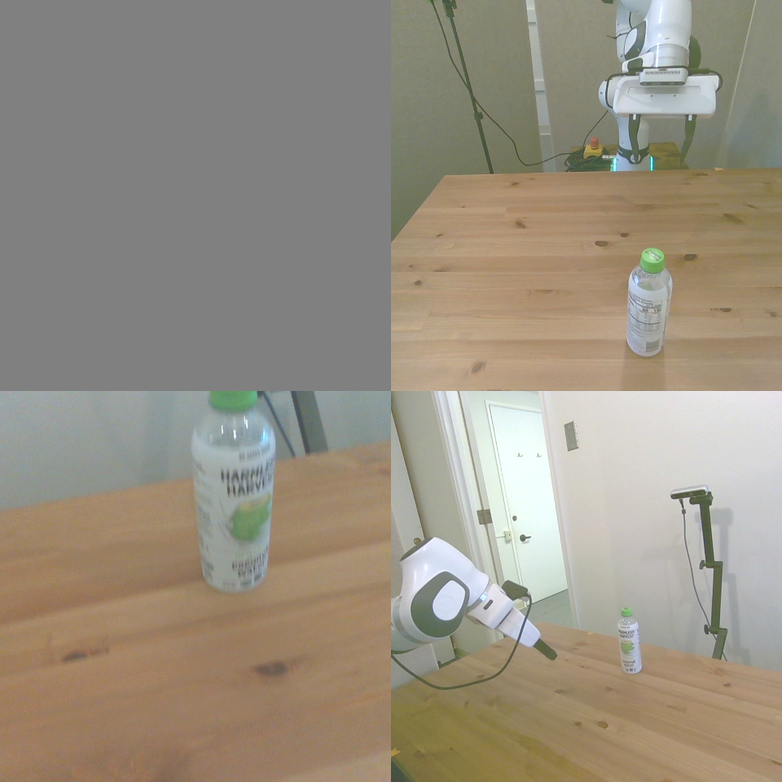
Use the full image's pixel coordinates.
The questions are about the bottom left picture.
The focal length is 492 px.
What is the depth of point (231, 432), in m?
0.337
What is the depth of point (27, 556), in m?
0.478
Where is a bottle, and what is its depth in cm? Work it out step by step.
Location: (233, 498)
Edge pixels: (194, 491), (272, 491)
Apparent size = 272 - 194 = 78 px
Physical size ~ 5.9 cm
Distance = focal length * physical size / apparent size = 492 * 5.9 / 78 = 37.2 cm
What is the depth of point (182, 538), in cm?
48.6
